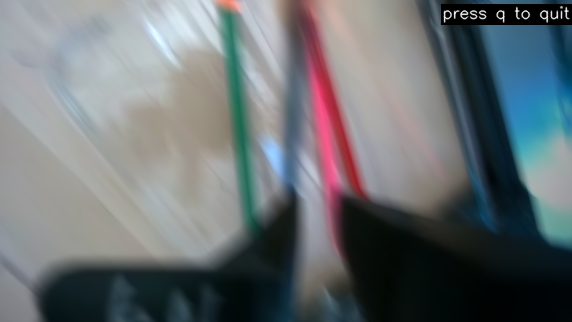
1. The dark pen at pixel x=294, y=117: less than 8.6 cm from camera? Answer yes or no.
no
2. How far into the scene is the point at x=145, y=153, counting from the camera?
17.4 cm
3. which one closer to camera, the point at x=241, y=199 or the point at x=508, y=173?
the point at x=241, y=199
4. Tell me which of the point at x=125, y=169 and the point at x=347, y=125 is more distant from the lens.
the point at x=347, y=125
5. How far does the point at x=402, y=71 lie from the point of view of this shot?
21.5 cm
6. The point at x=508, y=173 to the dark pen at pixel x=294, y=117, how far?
21.0 cm
